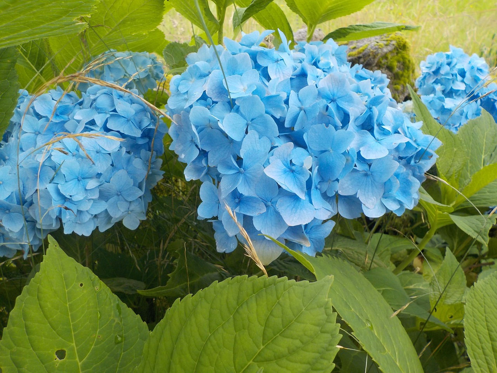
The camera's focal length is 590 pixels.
> Give an estimate of the distance between the green stem seen at (416, 250) and the green hydrangea leaf seen at (367, 31).
They're about 23.2 centimetres apart.
